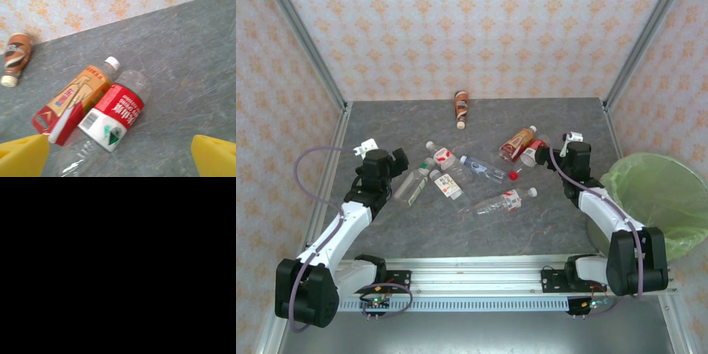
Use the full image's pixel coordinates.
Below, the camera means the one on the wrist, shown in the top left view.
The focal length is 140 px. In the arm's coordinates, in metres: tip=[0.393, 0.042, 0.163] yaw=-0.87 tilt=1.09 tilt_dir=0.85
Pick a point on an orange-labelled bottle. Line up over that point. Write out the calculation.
Orange-labelled bottle: at (74, 100)
Spot straight below the gripper: (147, 166)
Error right in the picture: about -0.098 m
Error up in the picture: about 0.092 m
Picture right, in the arm's axes = (cos(yaw), sin(yaw)) = (cos(-0.87), sin(-0.87)) = (0.645, -0.764)
Picture up, in the arm's axes = (-sin(yaw), cos(yaw)) = (0.764, 0.645)
Move = error right * picture right + error up * picture up = -0.098 * (0.645, -0.764) + 0.092 * (0.764, 0.645) = (0.007, 0.134) m
Target = tip + move = (0.393, 0.042) + (0.007, 0.134) = (0.400, 0.176) m
Length of the move = sqrt(0.007^2 + 0.134^2) = 0.134 m
Lined up already (within 0.02 m)? 0.134 >= 0.02, so no
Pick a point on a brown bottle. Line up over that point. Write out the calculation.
Brown bottle: at (14, 55)
Spot straight below the gripper: (147, 166)
Error right in the picture: about -0.320 m
Error up in the picture: about 0.270 m
Picture right, in the arm's axes = (cos(yaw), sin(yaw)) = (cos(-0.87), sin(-0.87)) = (0.645, -0.764)
Picture up, in the arm's axes = (-sin(yaw), cos(yaw)) = (0.764, 0.645)
Move = error right * picture right + error up * picture up = -0.320 * (0.645, -0.764) + 0.270 * (0.764, 0.645) = (0.000, 0.419) m
Target = tip + move = (0.393, 0.042) + (0.000, 0.419) = (0.393, 0.461) m
Length of the move = sqrt(0.000^2 + 0.419^2) = 0.419 m
Lined up already (within 0.02 m)? 0.419 >= 0.02, so no
